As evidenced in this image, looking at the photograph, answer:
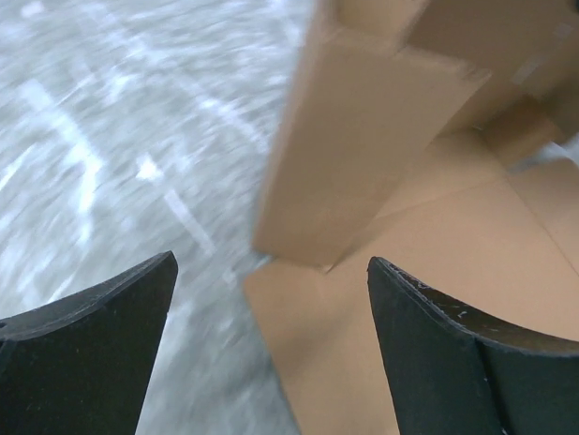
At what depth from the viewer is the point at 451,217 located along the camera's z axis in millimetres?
342

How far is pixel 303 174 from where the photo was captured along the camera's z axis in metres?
0.19

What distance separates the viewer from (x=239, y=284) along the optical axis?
26.2 centimetres

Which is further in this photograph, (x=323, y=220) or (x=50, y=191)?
(x=50, y=191)

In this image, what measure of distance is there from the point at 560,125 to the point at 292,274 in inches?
12.65

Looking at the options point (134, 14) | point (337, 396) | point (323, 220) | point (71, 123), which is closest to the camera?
point (323, 220)

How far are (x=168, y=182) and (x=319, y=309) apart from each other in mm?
150

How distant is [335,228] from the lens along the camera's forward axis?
23.0 cm

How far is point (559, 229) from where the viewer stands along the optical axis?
37.3cm

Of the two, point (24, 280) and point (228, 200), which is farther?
point (228, 200)

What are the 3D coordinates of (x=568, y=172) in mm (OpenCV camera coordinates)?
(318, -51, 419)

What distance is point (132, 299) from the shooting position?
109 millimetres

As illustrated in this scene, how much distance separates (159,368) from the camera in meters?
0.22

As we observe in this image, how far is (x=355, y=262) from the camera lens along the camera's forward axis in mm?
294

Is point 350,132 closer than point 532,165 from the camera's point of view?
Yes

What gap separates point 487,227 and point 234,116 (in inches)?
10.16

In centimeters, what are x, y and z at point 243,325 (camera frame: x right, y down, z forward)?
(-3.2, 7.4, 24.9)

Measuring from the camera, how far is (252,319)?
253 millimetres

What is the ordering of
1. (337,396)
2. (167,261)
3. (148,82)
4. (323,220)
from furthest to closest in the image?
(148,82)
(337,396)
(323,220)
(167,261)

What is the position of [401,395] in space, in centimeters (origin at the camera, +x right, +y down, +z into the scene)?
(3.3, 5.2, 10.7)

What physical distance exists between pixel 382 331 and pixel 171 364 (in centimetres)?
15.4

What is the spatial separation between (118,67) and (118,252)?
176 mm

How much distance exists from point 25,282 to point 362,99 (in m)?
0.23
